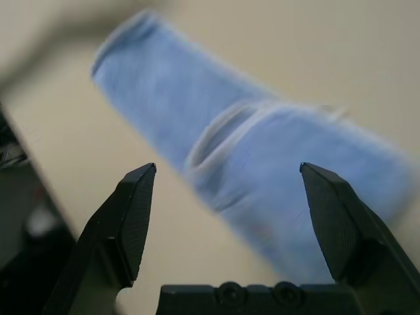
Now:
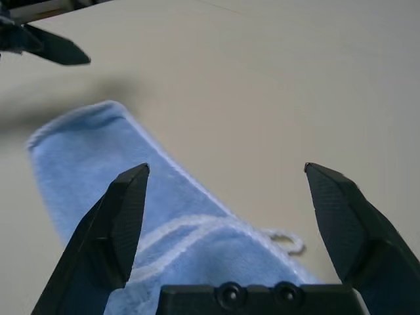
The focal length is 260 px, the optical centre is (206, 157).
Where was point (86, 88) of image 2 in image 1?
[116, 3]
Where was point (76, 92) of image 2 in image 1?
[108, 8]
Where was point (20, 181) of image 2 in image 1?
[95, 101]
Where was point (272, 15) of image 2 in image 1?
out of view
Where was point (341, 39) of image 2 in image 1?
out of view
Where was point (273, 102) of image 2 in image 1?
out of view
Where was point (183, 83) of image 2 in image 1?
out of view
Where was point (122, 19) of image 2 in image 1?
out of view
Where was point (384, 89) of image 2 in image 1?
out of view
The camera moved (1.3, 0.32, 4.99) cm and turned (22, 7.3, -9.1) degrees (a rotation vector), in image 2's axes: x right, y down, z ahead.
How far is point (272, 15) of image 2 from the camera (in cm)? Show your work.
Same point in image 1: out of view, so can't triangulate
Depth ~ 42.5 cm
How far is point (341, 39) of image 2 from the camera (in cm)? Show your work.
Same point in image 1: out of view, so can't triangulate
Depth ~ 36.1 cm
